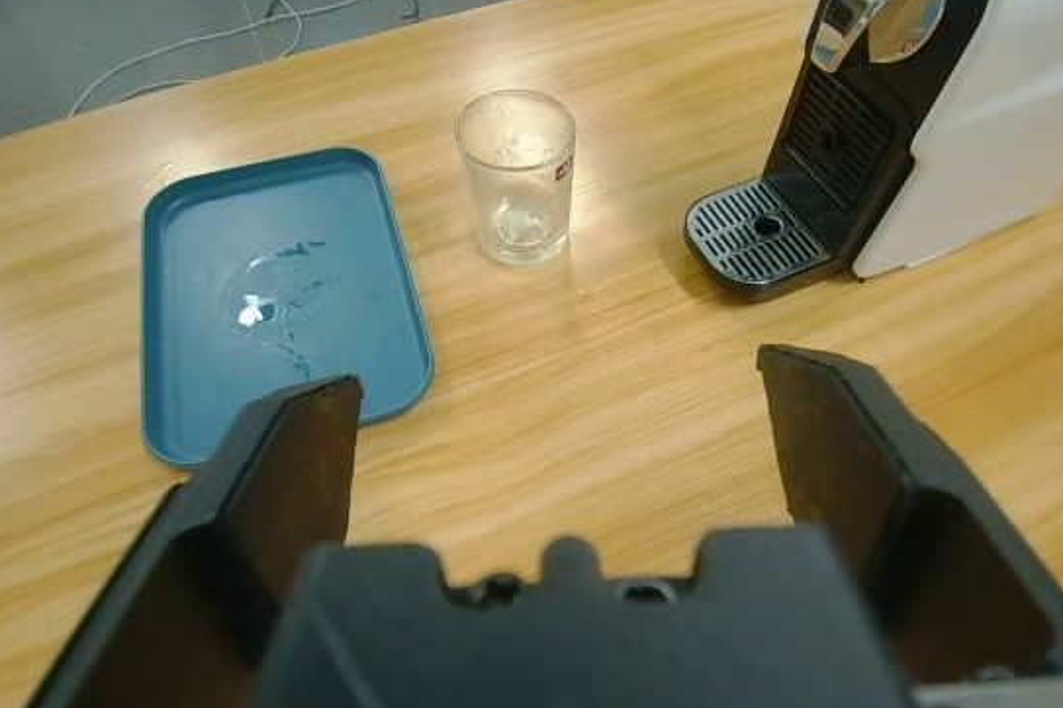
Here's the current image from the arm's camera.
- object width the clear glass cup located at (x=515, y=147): 6.3 cm
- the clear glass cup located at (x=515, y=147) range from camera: 37.3 cm
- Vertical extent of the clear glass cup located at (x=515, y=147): 7.9 cm
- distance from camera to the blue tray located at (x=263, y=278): 39.7 cm
